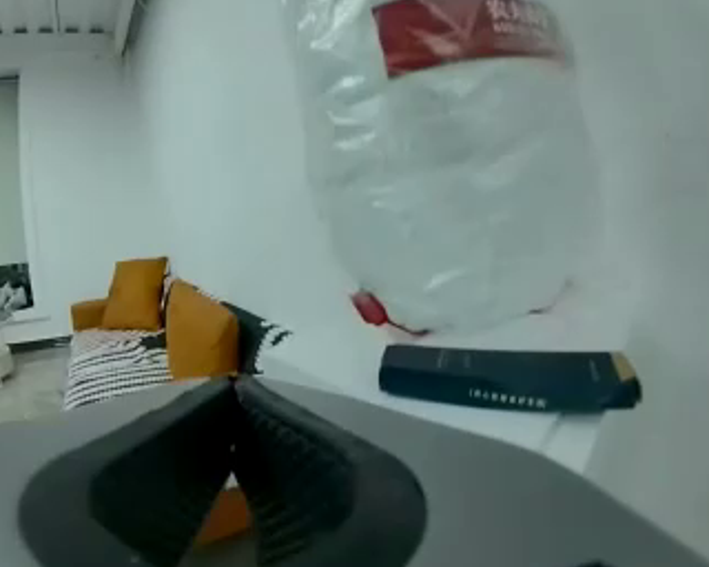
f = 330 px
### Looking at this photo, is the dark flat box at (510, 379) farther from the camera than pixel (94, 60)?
No.

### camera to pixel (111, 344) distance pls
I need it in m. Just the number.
1.439

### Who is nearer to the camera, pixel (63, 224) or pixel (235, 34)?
pixel (235, 34)

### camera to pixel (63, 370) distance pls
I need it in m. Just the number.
1.818

